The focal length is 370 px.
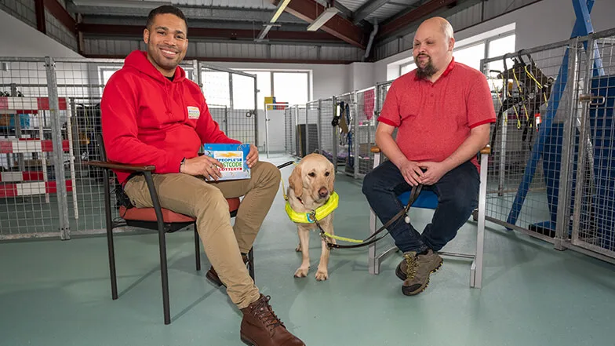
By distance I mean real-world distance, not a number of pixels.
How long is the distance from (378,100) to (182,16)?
4.22 meters

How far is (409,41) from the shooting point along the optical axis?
11.7 m

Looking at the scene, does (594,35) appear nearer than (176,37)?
No

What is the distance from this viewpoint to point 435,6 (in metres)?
9.67

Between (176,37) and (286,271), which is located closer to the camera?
(176,37)

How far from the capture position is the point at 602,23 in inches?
225

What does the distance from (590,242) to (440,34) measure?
2057mm

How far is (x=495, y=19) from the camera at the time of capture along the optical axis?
322 inches

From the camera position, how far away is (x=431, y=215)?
4117mm

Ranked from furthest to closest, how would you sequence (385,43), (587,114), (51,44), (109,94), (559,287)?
(385,43) > (51,44) > (587,114) > (559,287) > (109,94)

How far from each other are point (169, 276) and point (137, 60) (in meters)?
1.41

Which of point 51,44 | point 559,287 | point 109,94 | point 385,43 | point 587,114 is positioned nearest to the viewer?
point 109,94

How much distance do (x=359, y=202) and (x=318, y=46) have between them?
10399 mm

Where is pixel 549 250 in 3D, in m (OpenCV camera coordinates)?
(1.90, 0.61, 2.89)

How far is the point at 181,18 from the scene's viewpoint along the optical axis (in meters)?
2.02

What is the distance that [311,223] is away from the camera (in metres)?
2.40

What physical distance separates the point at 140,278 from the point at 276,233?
4.39 ft

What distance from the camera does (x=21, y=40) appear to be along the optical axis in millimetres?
7664

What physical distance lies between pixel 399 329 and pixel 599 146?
2.26 m

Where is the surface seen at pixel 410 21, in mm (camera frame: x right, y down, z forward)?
(2984, -4379, 10664)

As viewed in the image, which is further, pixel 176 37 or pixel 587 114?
pixel 587 114

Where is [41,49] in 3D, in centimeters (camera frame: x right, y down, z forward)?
(-623, -291, 865)

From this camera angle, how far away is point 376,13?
1184cm
